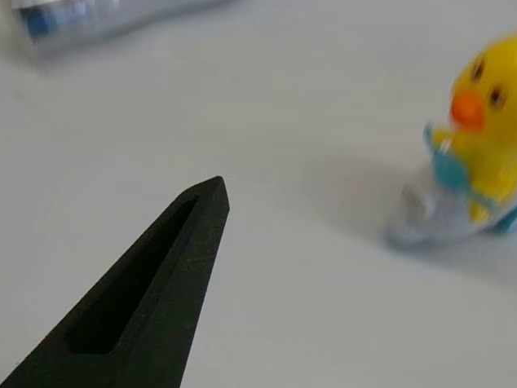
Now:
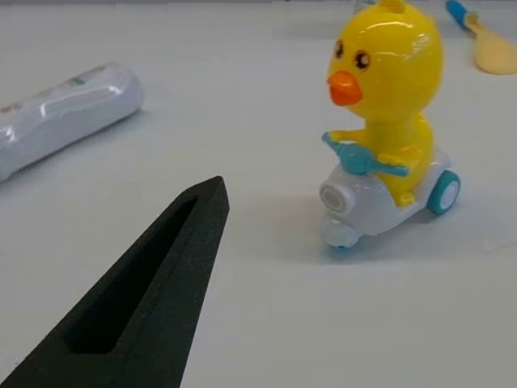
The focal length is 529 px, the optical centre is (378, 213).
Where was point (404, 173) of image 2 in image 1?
[490, 205]
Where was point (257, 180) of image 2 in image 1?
[340, 124]
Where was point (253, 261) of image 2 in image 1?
[317, 220]
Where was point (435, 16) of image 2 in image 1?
out of view
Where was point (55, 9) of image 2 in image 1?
out of view
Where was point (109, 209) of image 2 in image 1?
[192, 109]
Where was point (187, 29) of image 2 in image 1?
out of view
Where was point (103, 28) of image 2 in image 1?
out of view
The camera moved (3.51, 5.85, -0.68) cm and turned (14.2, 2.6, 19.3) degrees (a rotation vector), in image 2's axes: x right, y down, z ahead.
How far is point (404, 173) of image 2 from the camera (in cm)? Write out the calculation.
Match in image 1: (490, 205)
Lens distortion: small
Corrected for the turn = (490, 205) rotated by (-14.2, -2.6, -19.3) degrees = (480, 302)
Parallax in y = 302 - 173 = 129 px
Pixels from centre = 302 - 213 = 89 px
Depth = (focal length · move down - pixels from centre · move ahead) / parallax = (529 · 5.85 - 89 · (-0.68)) / 129 = (3094.65 - (-60.52)) / 129 = 3155.17 / 129 = 24.5 cm
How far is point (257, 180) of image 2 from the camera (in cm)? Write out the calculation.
Match in image 1: (340, 124)
Lens distortion: small
Corrected for the turn = (340, 124) rotated by (-14.2, -2.6, -19.3) degrees = (311, 275)
Parallax in y = 275 - 180 = 95 px
Pixels from centre = 275 - 213 = 62 px
Depth = (focal length · move down - pixels from centre · move ahead) / parallax = (529 · 5.85 - 62 · (-0.68)) / 95 = (3094.65 - (-42.16)) / 95 = 3136.81 / 95 = 33.0 cm
